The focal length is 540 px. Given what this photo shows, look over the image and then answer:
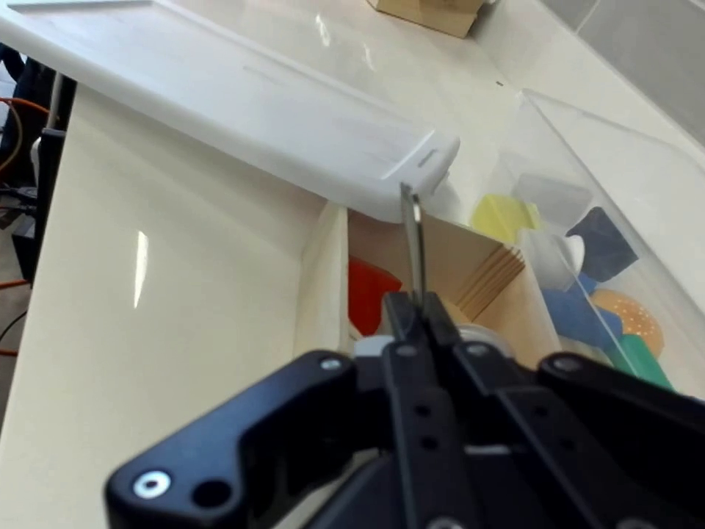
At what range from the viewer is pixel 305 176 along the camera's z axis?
0.302 m

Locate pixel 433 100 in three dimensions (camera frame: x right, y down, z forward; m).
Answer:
(0.098, -0.200, 0.667)

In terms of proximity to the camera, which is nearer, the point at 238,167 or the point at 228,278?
the point at 228,278

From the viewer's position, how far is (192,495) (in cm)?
8.3

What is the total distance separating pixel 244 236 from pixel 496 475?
0.886 ft

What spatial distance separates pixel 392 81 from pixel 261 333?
17.82 inches

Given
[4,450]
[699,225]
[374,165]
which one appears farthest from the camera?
[699,225]

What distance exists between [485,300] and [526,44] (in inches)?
24.69

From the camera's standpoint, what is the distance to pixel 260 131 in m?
0.322

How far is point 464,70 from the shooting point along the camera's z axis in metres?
0.811

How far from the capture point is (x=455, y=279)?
37.2cm

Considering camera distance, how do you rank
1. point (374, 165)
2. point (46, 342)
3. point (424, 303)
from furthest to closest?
point (374, 165) → point (46, 342) → point (424, 303)

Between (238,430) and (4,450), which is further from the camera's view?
(4,450)

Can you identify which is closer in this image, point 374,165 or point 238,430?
point 238,430

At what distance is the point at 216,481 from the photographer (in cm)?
8.6

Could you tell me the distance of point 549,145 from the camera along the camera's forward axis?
15.18 inches

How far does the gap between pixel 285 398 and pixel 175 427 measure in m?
0.152

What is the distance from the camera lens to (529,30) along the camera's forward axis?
84.8cm

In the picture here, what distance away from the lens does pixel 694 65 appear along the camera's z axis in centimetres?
63.4

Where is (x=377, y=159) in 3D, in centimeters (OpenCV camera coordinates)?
(1.6, -7.0, 35.8)

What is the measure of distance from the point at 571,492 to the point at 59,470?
19.7 centimetres

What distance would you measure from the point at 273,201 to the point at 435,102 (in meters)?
0.365

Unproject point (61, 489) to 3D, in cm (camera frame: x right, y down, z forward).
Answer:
(-11.1, 8.6, 19.8)
